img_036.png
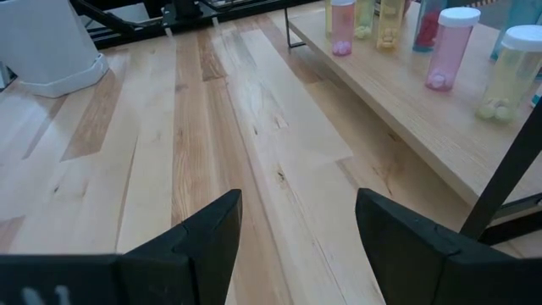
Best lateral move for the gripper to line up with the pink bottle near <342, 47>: right.
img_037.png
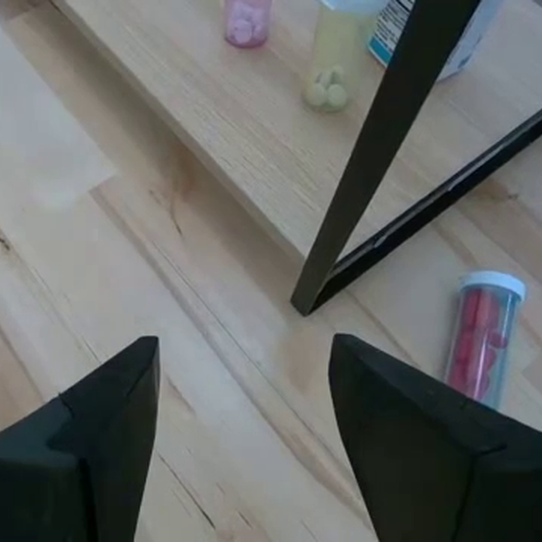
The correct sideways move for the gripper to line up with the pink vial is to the right.
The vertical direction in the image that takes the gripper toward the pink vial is up.
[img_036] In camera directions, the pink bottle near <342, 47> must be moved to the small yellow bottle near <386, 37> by 4.9 centimetres to the right, 0.8 centimetres up and 0.8 centimetres back.
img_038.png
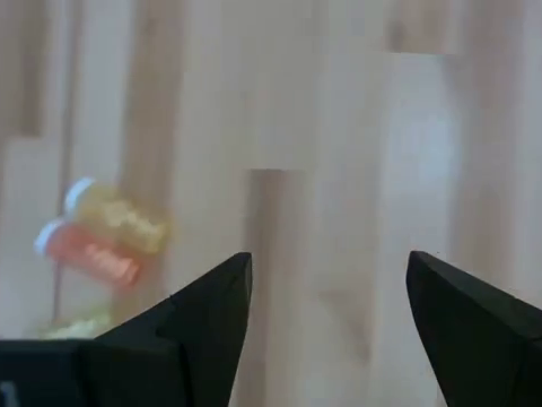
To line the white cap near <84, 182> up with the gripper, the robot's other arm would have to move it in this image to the right.
